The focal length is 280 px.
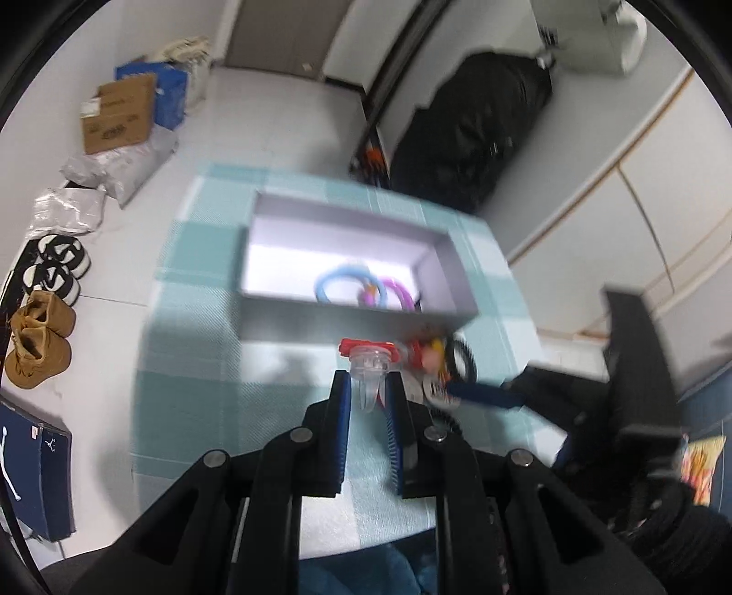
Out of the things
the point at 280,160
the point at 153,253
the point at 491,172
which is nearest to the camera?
the point at 491,172

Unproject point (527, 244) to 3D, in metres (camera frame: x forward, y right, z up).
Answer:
(0.464, 0.311, 0.129)

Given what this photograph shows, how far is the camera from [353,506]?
16.1cm

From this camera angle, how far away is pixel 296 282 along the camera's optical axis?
0.775 ft

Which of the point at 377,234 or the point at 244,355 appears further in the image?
the point at 377,234

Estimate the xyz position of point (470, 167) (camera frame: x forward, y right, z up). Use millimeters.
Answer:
(462, 203, 277)

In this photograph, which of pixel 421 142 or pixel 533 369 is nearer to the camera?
pixel 533 369

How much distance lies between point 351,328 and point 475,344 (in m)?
0.157

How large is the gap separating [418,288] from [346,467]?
190 millimetres

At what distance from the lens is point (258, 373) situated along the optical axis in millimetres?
186

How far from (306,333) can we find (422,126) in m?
0.560

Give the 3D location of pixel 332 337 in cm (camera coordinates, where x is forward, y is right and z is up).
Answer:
(20.5, -2.4, -1.9)

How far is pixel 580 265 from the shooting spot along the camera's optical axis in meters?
0.525

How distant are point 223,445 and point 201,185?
25.8cm

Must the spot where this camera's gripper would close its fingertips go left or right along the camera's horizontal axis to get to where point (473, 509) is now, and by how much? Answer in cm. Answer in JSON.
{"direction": "right", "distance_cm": 2.5}

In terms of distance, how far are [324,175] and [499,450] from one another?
110.7 centimetres

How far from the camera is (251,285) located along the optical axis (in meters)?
0.217

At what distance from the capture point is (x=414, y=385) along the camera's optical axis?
0.759 ft

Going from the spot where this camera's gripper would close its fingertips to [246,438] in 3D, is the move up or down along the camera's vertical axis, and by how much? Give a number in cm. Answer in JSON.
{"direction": "down", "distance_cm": 4.8}

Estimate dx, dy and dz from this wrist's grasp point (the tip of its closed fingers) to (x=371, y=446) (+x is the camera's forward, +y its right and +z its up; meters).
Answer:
(0.060, 0.005, -0.064)

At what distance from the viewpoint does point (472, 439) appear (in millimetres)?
222

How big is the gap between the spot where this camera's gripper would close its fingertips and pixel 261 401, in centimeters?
8.8

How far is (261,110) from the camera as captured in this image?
3.836 feet

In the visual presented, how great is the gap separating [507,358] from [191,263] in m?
0.336

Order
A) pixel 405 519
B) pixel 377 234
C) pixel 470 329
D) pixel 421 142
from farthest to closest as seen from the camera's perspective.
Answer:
pixel 421 142
pixel 470 329
pixel 377 234
pixel 405 519

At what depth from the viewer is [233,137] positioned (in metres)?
0.965

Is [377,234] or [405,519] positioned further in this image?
[377,234]
